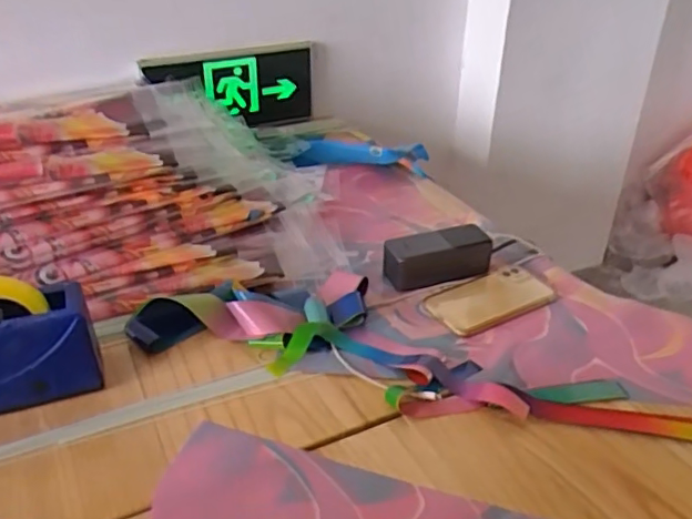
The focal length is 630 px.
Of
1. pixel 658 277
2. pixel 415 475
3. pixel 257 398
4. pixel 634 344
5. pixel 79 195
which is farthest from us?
pixel 658 277

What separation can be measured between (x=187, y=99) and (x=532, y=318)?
2.074 feet

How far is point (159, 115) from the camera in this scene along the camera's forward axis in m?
0.915

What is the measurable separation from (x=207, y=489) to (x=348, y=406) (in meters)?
0.157

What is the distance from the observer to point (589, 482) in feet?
1.824

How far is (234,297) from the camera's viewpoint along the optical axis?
71.4 cm

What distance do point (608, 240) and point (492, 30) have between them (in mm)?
638

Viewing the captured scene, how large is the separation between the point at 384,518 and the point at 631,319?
0.401 metres

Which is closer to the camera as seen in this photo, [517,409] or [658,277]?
[517,409]

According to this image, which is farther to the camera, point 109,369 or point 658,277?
point 658,277

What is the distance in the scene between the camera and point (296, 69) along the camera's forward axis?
1.218 meters

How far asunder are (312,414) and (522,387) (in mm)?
214

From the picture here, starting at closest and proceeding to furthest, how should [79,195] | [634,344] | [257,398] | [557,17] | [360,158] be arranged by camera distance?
[257,398] < [634,344] < [79,195] < [360,158] < [557,17]

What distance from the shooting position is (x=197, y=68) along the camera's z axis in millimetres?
1098

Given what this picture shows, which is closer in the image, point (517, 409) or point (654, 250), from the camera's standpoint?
point (517, 409)

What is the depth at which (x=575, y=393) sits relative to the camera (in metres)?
0.643

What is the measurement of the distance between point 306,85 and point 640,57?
2.743ft

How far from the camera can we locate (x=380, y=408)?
0.620 m

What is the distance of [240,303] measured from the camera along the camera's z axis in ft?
2.310

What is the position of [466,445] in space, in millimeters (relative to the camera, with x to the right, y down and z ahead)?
(110, 171, 590)

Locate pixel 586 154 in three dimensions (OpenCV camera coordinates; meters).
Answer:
(0.596, -0.261, 1.612)

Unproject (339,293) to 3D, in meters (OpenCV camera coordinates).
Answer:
(-0.008, 0.041, 0.761)

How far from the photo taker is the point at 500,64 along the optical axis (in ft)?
4.910
